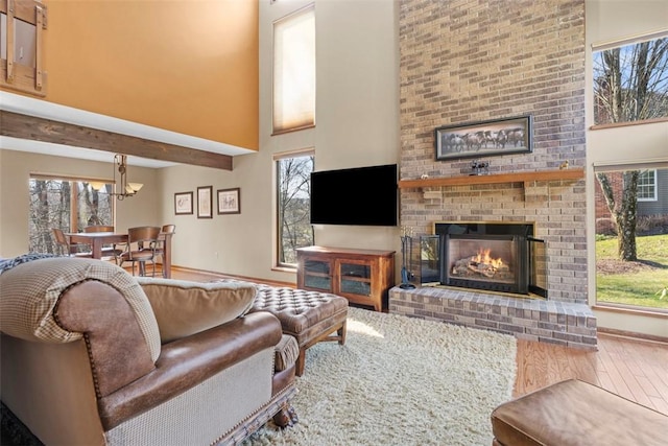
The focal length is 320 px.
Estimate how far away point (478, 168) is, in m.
3.469
